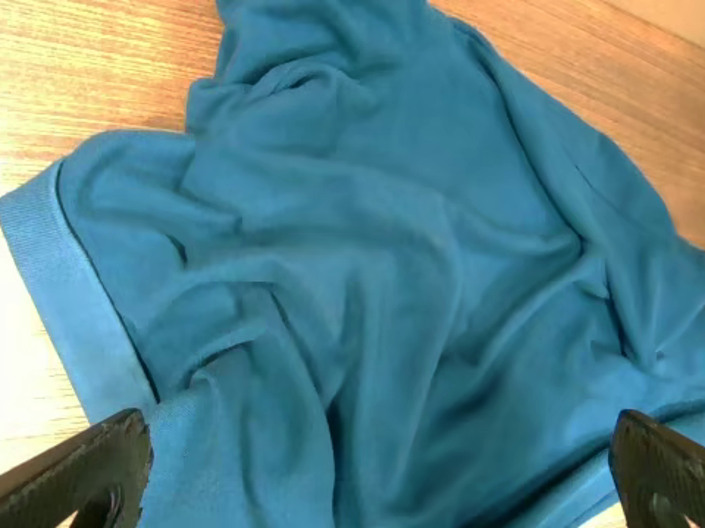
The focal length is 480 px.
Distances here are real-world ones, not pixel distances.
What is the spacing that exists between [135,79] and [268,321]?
0.163 m

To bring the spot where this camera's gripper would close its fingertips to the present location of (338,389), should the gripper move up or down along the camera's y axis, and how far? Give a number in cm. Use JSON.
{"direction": "down", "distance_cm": 4.5}

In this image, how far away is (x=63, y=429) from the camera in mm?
263

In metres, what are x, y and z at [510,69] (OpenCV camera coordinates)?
(0.129, -0.159, 0.381)

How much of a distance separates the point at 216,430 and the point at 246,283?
0.081 meters

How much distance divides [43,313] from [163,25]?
0.594ft

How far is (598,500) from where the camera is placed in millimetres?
399

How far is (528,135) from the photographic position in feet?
1.281

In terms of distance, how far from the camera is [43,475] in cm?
7.0

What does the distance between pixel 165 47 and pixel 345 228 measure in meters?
0.154

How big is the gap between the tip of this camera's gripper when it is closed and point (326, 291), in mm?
194

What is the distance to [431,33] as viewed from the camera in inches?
13.77

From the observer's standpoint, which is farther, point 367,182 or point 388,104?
point 388,104

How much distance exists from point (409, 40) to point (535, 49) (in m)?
0.149

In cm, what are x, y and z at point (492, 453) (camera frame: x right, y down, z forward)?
(11.1, 15.0, 36.8)

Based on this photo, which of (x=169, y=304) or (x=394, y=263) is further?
(x=394, y=263)

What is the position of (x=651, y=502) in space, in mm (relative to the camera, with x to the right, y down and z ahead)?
(52, 42, 79)

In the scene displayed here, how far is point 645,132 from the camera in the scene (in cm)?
47.7

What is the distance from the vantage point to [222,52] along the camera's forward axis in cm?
30.1

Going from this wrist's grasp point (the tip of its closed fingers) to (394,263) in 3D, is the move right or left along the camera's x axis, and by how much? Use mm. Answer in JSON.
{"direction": "right", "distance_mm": 23}

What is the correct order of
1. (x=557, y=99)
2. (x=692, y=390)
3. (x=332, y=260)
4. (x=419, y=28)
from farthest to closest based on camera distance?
(x=692, y=390) → (x=557, y=99) → (x=419, y=28) → (x=332, y=260)

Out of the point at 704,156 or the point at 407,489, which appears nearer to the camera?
the point at 407,489

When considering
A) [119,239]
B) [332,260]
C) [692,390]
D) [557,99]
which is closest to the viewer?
[119,239]

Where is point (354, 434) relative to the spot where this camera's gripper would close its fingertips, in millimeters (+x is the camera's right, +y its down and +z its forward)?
(-4, 73, 203)

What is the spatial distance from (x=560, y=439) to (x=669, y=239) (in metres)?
0.214

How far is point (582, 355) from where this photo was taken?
1.359 feet

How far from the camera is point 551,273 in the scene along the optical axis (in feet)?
1.337
